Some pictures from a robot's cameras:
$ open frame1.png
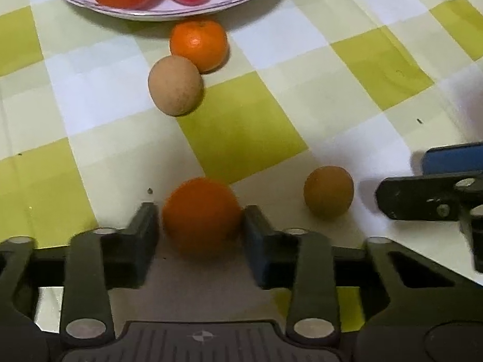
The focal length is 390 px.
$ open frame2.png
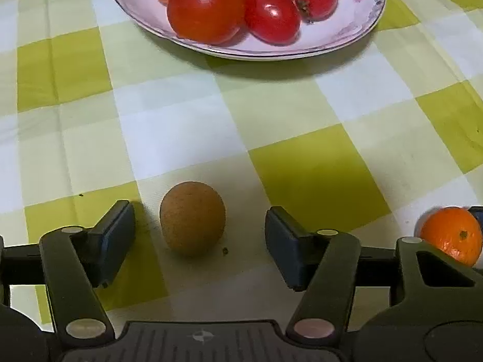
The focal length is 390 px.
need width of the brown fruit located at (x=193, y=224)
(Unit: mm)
Roughly 26mm.

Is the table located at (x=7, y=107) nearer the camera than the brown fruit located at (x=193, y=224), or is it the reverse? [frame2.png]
The brown fruit.

